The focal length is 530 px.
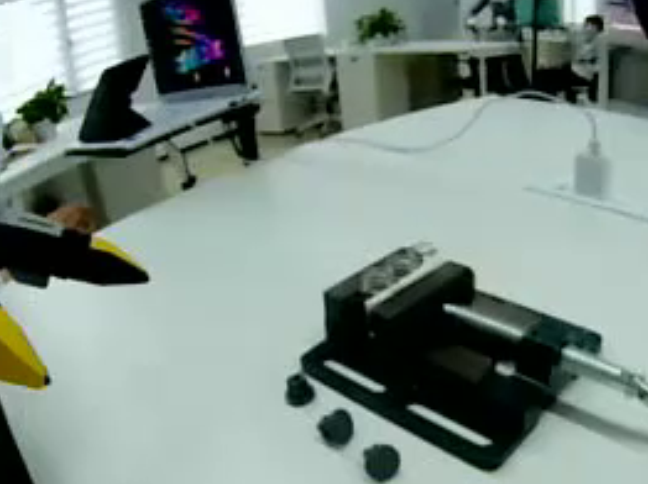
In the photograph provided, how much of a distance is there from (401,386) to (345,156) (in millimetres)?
578

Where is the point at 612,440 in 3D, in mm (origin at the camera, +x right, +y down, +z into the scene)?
(150, 101, 230)

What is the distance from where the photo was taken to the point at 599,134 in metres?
0.85

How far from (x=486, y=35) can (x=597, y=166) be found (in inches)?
170.61

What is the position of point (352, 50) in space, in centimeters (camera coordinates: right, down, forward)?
(16.9, -156.3, 406.1)

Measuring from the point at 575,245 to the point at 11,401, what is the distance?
0.51 m

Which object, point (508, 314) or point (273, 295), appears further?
point (273, 295)

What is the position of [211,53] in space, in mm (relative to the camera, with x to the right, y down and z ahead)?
(-217, -356, 921)

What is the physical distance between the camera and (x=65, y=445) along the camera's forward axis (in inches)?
11.93

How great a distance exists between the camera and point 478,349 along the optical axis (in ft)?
0.94

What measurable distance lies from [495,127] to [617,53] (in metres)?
1.38

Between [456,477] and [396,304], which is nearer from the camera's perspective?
[456,477]

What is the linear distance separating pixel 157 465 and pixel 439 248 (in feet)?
1.01

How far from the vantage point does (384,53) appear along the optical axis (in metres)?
3.87

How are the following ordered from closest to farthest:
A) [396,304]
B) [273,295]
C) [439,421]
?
[439,421], [396,304], [273,295]

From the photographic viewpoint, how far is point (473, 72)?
4210 millimetres

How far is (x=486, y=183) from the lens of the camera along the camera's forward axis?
2.067ft

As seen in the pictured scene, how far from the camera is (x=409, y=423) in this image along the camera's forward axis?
26.5 cm

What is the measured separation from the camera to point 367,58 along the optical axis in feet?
13.06

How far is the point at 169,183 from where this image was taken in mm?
3336

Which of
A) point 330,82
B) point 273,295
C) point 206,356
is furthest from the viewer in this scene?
point 330,82

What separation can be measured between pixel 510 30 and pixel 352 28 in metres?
1.74

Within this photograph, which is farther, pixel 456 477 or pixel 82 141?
pixel 82 141
